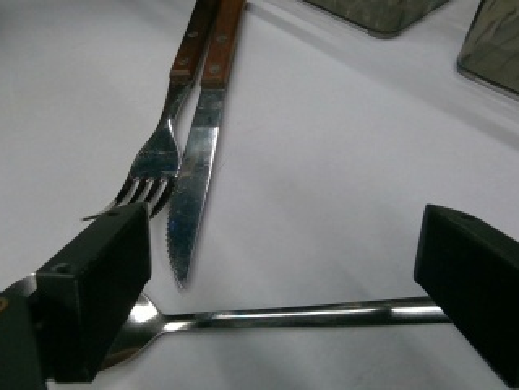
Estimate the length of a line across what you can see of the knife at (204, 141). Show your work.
Physical size ≈ 1.3 cm
Opposite edges: (189, 138), (214, 144)
Size in pixels = √((214 - 189)² + (144 - 138)²) = 26 px
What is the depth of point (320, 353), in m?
0.11
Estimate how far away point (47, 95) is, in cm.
20.6
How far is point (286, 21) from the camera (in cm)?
22.6
